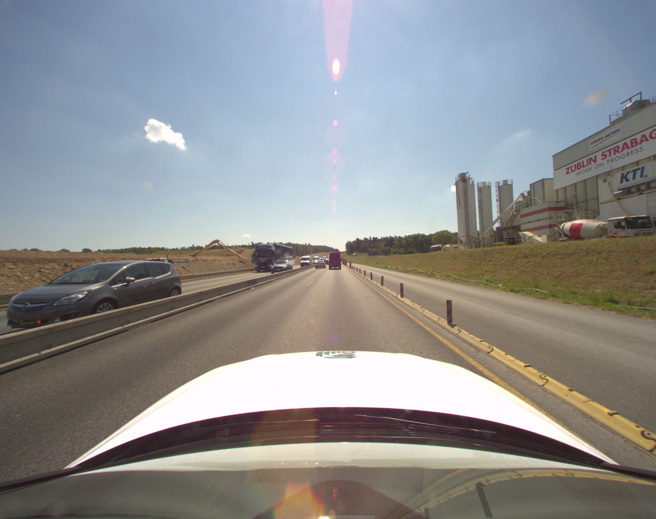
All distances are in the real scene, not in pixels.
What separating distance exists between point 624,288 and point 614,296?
1.34 m

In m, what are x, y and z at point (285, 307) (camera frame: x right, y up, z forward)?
(-1.53, -1.58, 8.03)

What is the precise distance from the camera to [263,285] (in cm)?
1481

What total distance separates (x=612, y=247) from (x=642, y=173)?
2344 centimetres

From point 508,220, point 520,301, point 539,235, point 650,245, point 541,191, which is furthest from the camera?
point 508,220

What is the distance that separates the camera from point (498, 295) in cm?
1009

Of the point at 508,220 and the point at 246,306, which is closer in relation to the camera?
the point at 246,306

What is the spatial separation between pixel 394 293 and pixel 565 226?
3276 cm

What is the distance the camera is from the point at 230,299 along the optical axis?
32.3 feet

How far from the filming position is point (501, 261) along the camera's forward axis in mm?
18971

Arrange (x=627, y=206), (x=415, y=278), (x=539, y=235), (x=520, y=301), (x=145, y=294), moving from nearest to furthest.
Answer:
(x=145, y=294), (x=520, y=301), (x=415, y=278), (x=627, y=206), (x=539, y=235)

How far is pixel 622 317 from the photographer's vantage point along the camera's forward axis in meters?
6.19

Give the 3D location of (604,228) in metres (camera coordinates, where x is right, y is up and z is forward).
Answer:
(28.68, 3.03, 25.86)

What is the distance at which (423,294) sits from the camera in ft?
33.9

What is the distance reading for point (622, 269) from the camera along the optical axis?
1048 cm

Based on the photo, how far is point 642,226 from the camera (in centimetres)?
2269

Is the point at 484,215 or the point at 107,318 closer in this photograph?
the point at 107,318

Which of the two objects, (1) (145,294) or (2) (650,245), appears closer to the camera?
(1) (145,294)

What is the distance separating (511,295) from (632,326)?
452 centimetres

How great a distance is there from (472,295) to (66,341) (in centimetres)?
1200

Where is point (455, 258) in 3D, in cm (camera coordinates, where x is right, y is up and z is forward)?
(1328, -7, 2658)

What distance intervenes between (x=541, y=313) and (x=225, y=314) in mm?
8811

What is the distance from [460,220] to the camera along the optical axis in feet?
173
